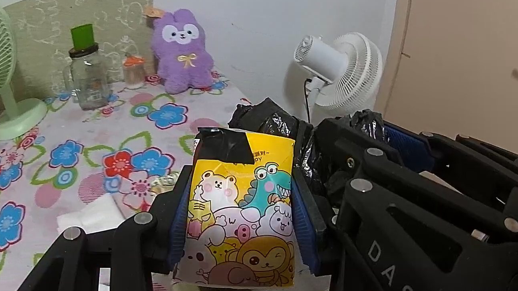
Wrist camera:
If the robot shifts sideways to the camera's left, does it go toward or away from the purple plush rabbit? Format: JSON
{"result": "toward"}
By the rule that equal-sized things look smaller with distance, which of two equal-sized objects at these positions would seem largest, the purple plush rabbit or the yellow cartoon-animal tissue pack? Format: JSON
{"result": "the yellow cartoon-animal tissue pack"}
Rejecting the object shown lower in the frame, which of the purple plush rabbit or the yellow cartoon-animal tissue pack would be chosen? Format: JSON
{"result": "the purple plush rabbit"}
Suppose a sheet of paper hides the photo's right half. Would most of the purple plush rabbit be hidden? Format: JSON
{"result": "no"}
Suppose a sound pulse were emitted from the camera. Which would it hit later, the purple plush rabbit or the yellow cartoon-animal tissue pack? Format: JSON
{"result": "the purple plush rabbit"}
